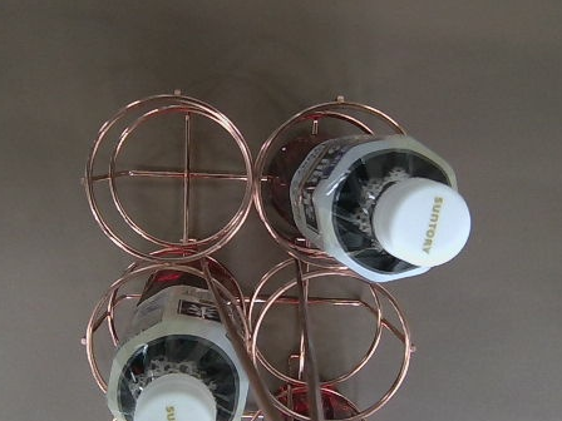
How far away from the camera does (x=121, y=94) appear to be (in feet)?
1.338

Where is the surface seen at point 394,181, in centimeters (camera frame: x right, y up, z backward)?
(4.6, 1.2, -24.1)

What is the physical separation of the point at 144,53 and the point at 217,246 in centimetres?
15.3

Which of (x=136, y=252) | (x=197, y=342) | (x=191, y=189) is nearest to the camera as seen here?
(x=197, y=342)

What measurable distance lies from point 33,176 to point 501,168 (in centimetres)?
33.2

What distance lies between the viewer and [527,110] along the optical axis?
0.424m

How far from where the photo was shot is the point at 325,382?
42.4cm

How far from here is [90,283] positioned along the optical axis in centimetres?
41.4

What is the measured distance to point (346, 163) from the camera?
0.859 ft

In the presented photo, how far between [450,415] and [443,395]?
1.7 cm

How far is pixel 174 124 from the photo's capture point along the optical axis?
0.411 meters

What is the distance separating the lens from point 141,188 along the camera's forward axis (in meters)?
0.412

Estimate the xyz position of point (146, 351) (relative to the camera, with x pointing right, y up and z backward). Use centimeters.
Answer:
(-5.7, -5.9, -24.0)

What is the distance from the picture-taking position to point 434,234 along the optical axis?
8.22 inches

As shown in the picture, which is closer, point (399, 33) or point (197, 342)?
point (197, 342)

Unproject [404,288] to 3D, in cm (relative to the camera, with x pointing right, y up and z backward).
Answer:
(9.0, -5.7, -42.7)

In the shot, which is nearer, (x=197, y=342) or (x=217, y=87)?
(x=197, y=342)

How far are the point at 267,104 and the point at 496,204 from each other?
7.01 inches

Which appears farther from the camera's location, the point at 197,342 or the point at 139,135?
the point at 139,135

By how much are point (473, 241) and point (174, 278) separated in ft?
0.707

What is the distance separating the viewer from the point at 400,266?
9.67 inches

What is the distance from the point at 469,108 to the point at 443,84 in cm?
2.5

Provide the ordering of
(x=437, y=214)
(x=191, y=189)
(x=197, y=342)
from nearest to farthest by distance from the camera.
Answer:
(x=437, y=214), (x=197, y=342), (x=191, y=189)
